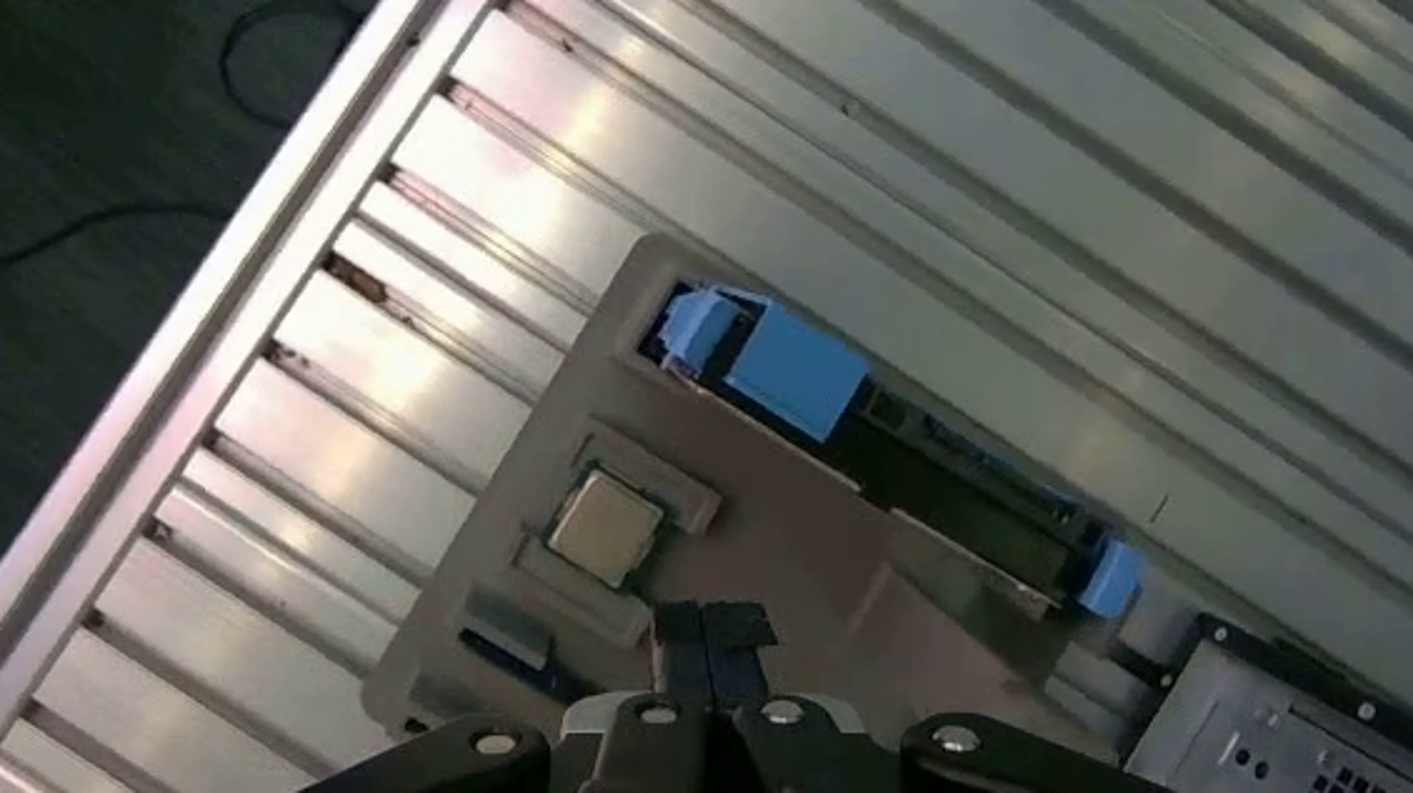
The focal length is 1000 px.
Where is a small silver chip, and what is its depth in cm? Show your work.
Position in the image: (603, 534)
Edge pixels: (565, 503), (645, 553)
Size in pixels = sqrt((645 - 565)^2 + (553 - 503)^2) = 94 px
Real size: about 3.4 cm
Distance from the camera = focal length * real size / size in pixels = 1000 * 3.4 / 94 = 36.2 cm
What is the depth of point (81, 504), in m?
0.367
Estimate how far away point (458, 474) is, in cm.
37.5
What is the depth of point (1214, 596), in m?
0.380
